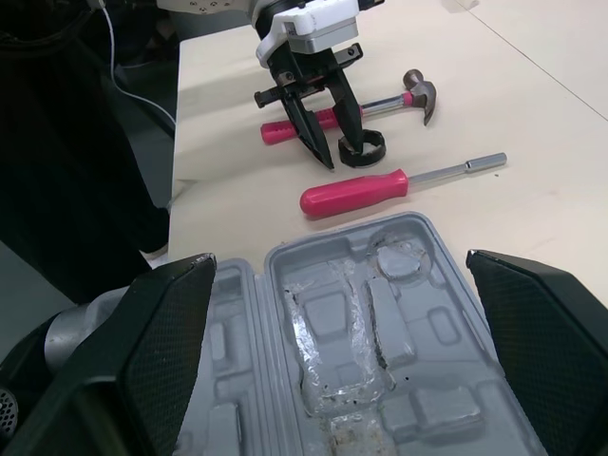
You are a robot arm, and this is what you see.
1. Need to know the nearer one: the pink-handled hammer located at (400, 99) or the spot at (75, 322).
the spot at (75, 322)
2. Please report how much more distance separates the camera from the spot at (435, 149) than from the spot at (207, 377).
~11.5cm
3. the depth at the spot at (28, 392)?
~28.6cm
4. Would the spot at (305, 164) be farther from the viewpoint than the spot at (481, 33)?
nope
5. What distance separates the pink-handled hammer located at (400, 99) from the spot at (305, 164)?
~12.2cm
6. How far from the camera would you say the spot at (288, 300) is?
~25.5cm
